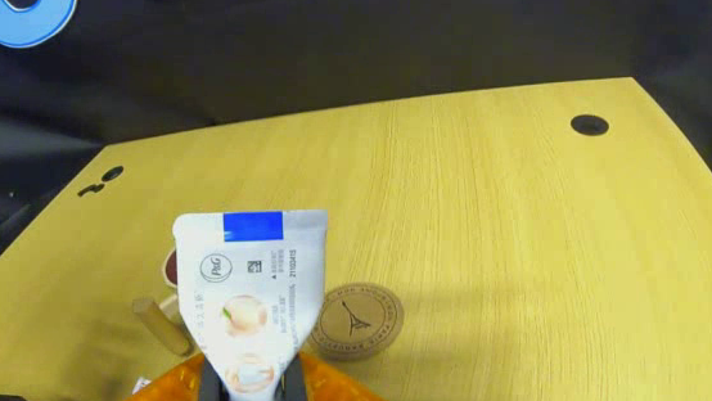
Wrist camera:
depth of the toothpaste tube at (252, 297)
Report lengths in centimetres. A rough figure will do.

Roughly 12 cm.

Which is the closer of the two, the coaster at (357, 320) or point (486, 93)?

The coaster at (357, 320).

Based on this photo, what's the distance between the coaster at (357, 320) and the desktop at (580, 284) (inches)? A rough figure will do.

Roughly 8 in.

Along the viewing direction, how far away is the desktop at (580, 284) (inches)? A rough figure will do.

Roughly 12 in.

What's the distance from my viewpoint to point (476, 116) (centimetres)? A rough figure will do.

Roughly 56 cm.

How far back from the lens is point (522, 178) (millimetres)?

Roughly 442 mm.

